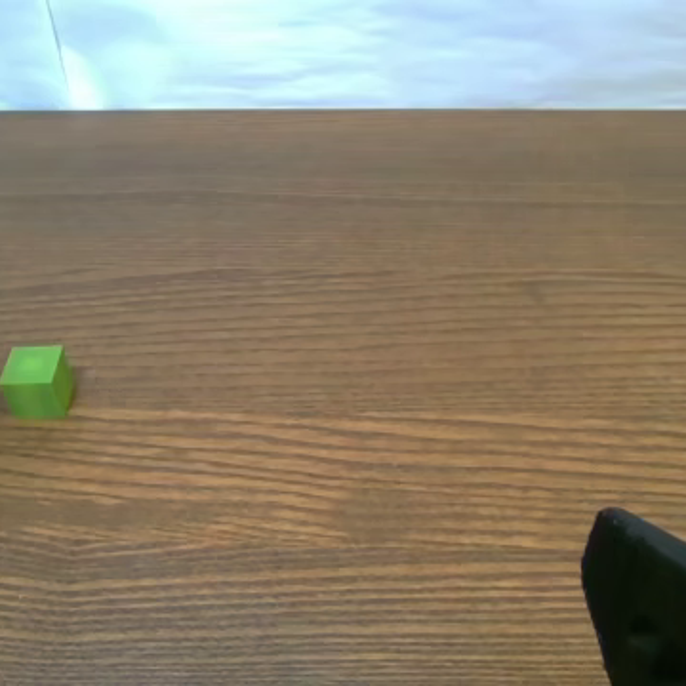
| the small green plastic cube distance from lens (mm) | 308 |
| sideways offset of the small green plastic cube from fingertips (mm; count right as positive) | -121 |
